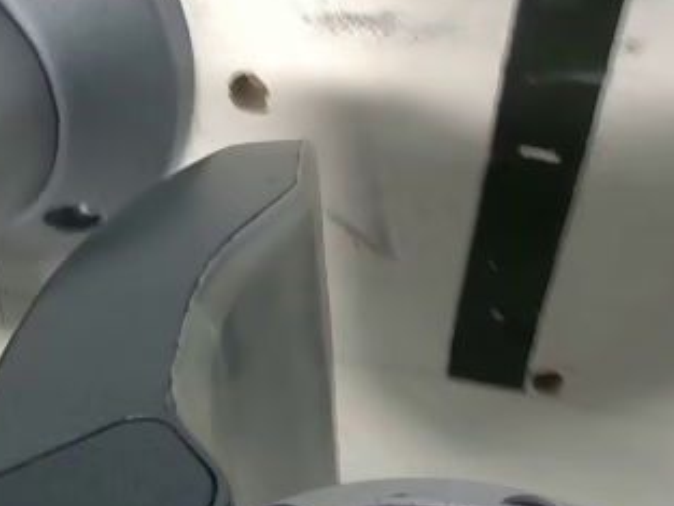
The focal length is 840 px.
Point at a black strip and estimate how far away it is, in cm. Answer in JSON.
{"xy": [560, 76], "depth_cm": 16.5}
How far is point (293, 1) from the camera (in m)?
0.167
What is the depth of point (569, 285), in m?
0.193
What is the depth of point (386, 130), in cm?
18.0
